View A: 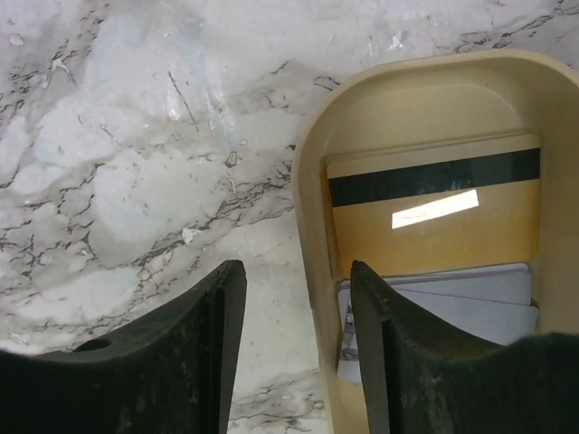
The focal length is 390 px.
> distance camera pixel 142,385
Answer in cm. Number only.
6.1
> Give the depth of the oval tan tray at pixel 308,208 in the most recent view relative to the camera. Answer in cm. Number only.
17.5
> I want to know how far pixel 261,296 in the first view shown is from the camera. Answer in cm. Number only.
19.9
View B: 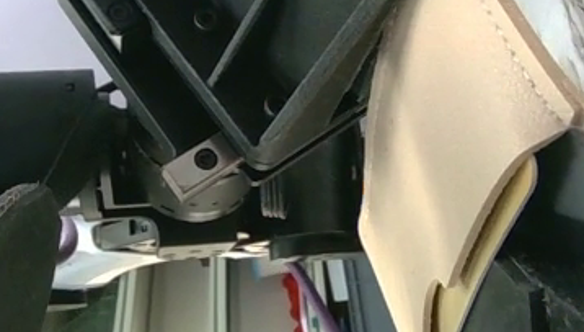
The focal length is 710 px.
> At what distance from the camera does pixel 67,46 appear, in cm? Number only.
66.3
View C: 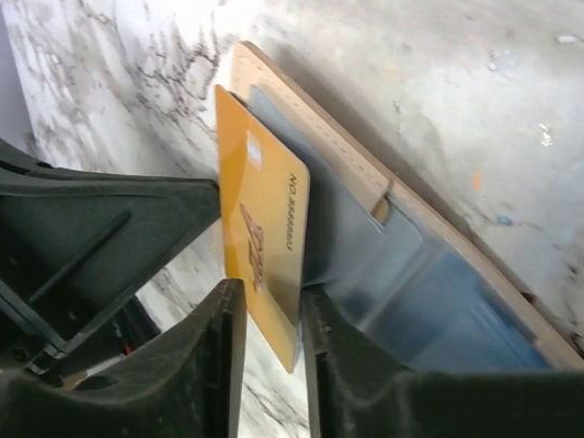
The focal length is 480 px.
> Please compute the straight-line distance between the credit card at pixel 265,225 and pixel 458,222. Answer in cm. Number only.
5.7
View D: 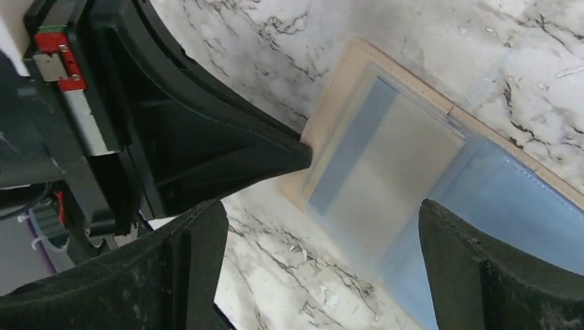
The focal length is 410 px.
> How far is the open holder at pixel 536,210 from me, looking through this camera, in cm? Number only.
16.4
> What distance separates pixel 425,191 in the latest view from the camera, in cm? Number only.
19.4
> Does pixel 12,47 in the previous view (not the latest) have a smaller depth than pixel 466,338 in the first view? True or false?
false
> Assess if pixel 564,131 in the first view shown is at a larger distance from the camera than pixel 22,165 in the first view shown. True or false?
false
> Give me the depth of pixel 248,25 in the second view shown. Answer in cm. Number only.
15.9
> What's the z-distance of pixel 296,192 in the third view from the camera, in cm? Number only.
12.2
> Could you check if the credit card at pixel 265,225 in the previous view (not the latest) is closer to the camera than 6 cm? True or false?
false
